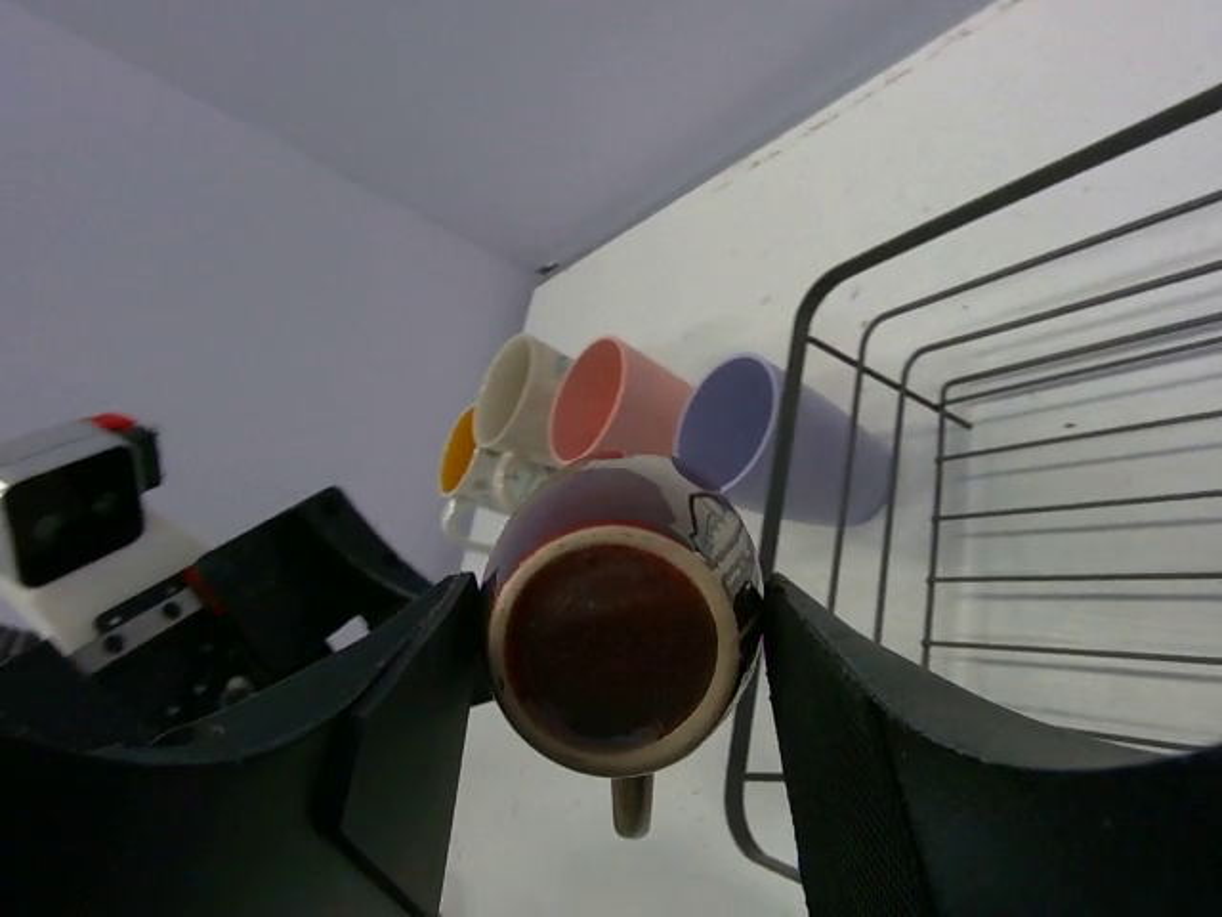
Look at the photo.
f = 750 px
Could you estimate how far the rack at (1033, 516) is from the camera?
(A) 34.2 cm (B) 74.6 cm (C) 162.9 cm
(A)

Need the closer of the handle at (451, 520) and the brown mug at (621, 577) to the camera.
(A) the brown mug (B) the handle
(A)

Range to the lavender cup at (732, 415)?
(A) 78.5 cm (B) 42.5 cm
(B)

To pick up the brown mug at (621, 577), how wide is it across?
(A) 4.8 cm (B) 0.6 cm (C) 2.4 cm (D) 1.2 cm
(A)

